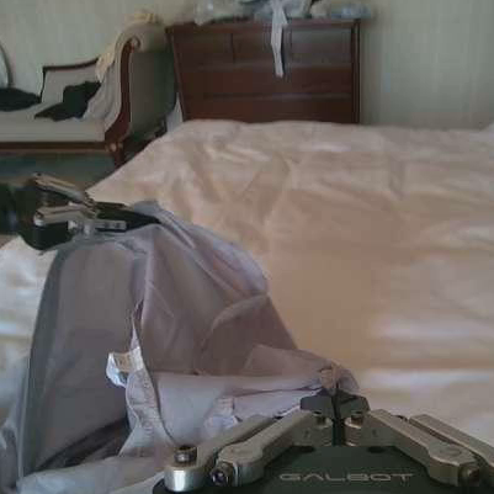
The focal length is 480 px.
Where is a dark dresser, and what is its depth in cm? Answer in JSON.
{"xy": [226, 68], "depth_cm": 296.8}
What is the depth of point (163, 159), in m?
1.37
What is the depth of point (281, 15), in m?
2.75
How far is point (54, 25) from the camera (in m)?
3.45
